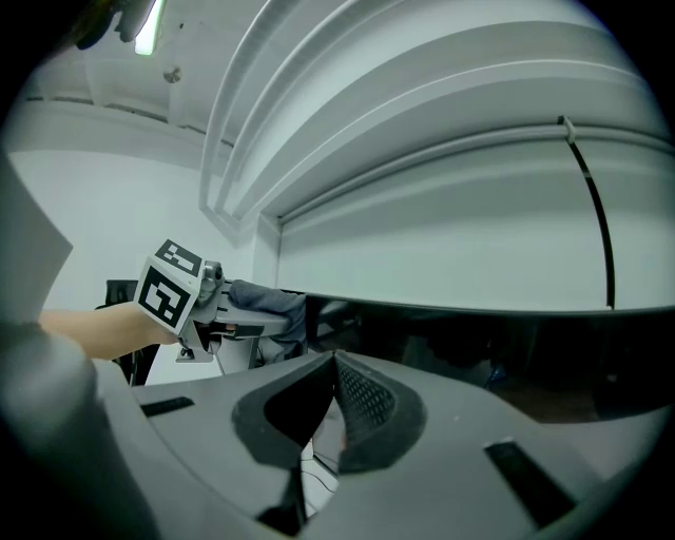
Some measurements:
| the point at <448, 209> distance from viewpoint | 45.5 centimetres. |
| the point at <259, 316> z distance from camera | 18.8 centimetres. |
| the point at <317, 291> depth beyond the point at <331, 157> | 26.6 centimetres. |
| straight-line distance the point at <448, 209> to the point at <261, 181> | 122.7 centimetres. |
| camera range to the point at <392, 299> | 57.6 centimetres. |
| the point at <446, 162> vs the point at <261, 181> closest | The point at <446, 162>. |
